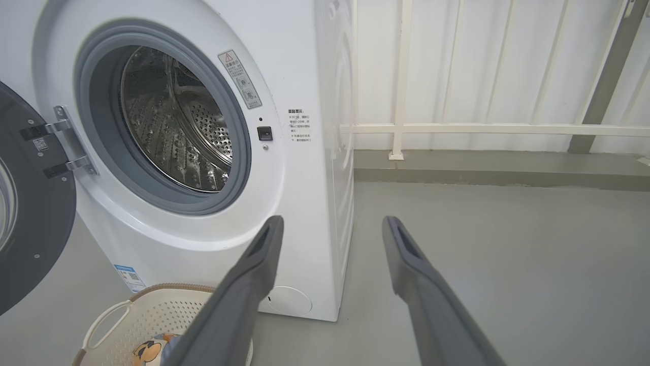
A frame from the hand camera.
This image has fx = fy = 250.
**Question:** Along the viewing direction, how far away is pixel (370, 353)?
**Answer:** Looks like 50.5 cm.

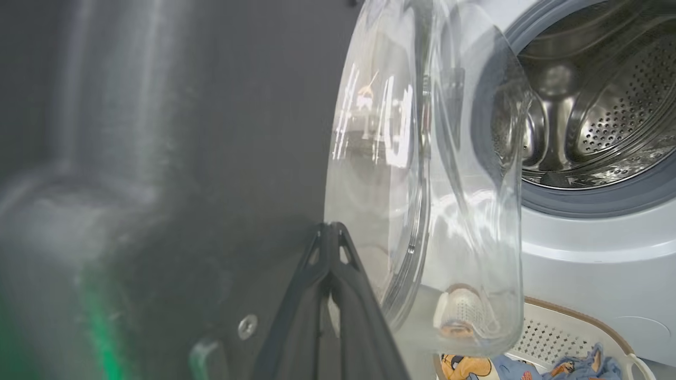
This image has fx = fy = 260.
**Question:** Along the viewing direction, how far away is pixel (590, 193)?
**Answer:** Looks like 37.8 cm.

